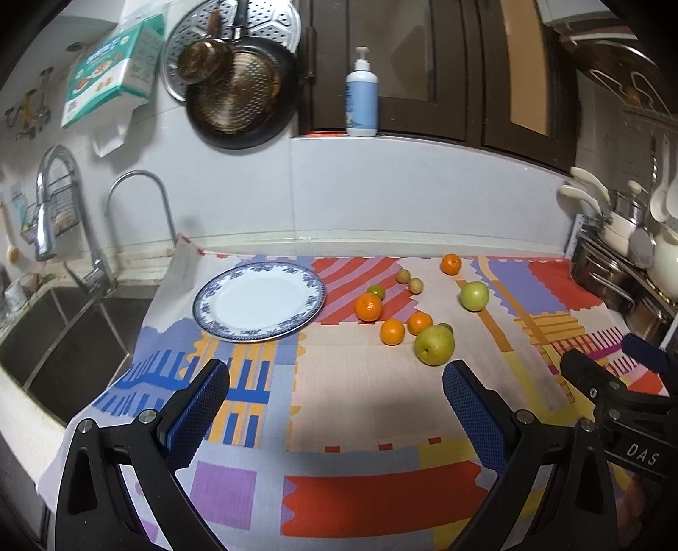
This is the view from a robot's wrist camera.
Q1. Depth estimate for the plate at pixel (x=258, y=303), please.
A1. 405 millimeters

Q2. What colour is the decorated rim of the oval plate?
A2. The decorated rim of the oval plate is blue and white.

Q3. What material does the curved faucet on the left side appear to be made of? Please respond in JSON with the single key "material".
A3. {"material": "metal"}

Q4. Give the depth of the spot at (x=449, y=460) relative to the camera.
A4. 192 millimeters

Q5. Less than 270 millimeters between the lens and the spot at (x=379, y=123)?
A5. no

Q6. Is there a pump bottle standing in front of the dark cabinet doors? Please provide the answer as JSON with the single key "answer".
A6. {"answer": "yes"}

